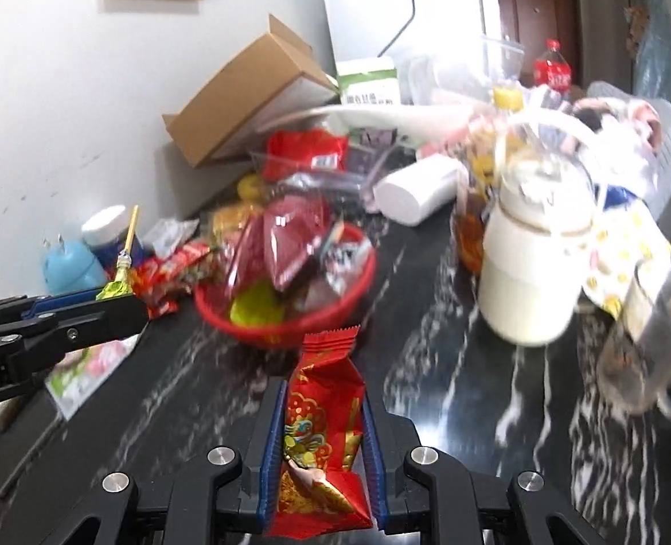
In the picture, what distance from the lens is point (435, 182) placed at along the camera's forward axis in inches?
18.37

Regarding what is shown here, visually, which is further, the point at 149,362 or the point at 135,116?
the point at 135,116

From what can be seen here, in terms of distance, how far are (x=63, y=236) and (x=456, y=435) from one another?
545mm

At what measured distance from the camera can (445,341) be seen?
0.309 meters

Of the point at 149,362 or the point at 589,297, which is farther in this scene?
the point at 149,362

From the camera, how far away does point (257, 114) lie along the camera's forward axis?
48.3 centimetres

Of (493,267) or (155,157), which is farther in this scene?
(155,157)

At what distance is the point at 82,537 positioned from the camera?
0.138 feet

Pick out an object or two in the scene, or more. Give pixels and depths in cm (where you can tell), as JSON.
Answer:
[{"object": "red packet", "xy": [325, 436], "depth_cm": 9.8}, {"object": "glass mug", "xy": [656, 345]}]

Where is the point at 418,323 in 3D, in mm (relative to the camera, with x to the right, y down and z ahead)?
(81, 49, 334)

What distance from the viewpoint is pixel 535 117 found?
0.203 m

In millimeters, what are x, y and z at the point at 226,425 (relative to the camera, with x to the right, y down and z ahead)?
(-91, 128, 265)

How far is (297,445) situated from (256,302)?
21.3 cm

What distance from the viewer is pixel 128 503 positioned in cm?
5.4

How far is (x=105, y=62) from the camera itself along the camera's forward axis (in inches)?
15.73

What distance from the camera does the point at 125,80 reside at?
0.445 meters

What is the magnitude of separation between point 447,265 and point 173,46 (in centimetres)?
61.3

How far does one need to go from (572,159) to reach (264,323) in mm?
289
